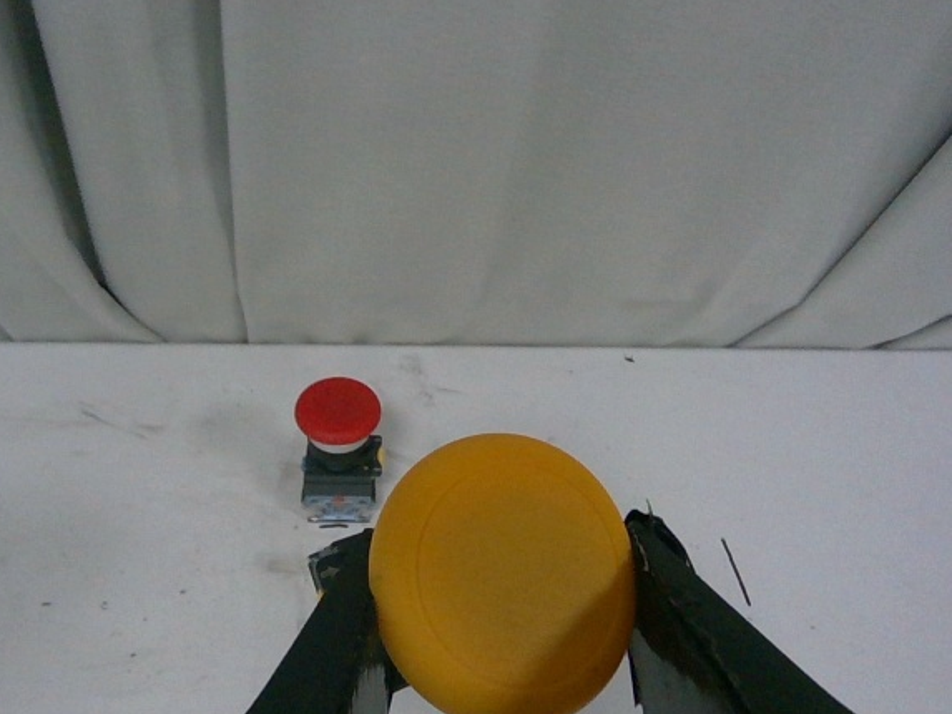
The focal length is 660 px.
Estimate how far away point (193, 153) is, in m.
0.297
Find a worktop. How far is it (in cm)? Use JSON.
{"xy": [88, 533], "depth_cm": 32.7}
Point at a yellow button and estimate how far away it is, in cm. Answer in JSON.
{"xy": [505, 578], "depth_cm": 8.4}
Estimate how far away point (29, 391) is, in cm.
38.5
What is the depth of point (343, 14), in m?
0.251
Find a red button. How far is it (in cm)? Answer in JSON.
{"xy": [338, 435], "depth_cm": 29.0}
